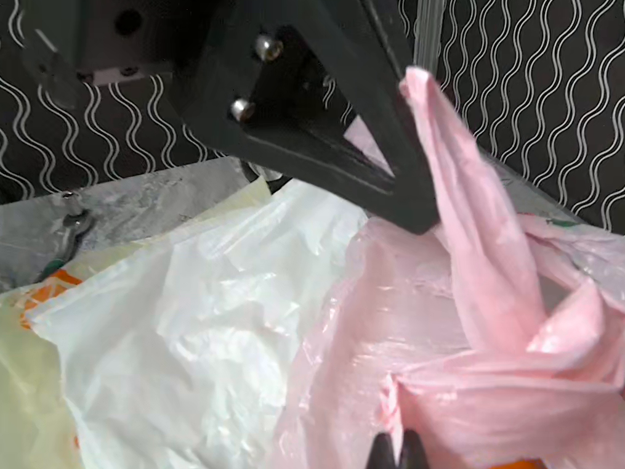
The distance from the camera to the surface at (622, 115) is 47.9 cm.
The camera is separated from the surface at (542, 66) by 58.1 cm.
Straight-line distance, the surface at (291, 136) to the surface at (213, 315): 31.2 cm.
